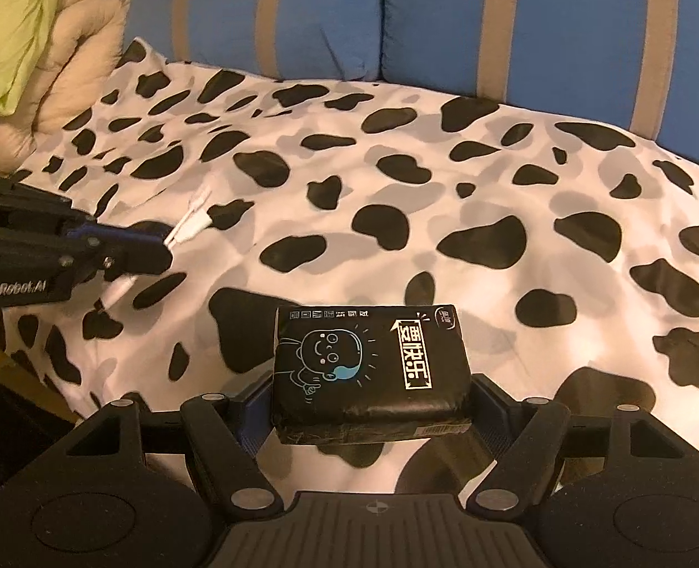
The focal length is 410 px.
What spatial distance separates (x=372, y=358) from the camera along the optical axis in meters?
0.126

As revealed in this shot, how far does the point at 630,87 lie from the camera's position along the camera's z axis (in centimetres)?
39.6

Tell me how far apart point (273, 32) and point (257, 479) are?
717 mm

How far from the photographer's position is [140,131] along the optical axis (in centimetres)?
64.5

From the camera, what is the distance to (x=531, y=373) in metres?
0.261

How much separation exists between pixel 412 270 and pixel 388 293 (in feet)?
0.105

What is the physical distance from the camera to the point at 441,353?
0.416 feet

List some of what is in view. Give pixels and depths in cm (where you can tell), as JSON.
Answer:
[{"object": "black tissue pack", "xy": [371, 367], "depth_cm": 12.3}, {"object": "blanket", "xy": [493, 184], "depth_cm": 41.6}, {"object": "green cloth", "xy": [10, 6]}, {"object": "white cable", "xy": [191, 224]}]

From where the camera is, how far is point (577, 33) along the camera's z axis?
0.399 metres

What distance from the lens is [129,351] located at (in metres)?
0.328

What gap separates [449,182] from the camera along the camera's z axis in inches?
17.04

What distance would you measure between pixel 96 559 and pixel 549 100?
0.599m

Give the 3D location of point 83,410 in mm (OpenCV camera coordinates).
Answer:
(-296, 138, 378)

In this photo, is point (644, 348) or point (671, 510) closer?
point (671, 510)

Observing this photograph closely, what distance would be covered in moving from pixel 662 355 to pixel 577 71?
385mm

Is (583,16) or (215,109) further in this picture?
(215,109)

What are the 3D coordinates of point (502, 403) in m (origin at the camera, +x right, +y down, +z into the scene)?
(0.039, 0.031, 0.100)

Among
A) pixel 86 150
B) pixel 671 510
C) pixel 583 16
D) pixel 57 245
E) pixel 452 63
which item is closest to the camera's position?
pixel 671 510
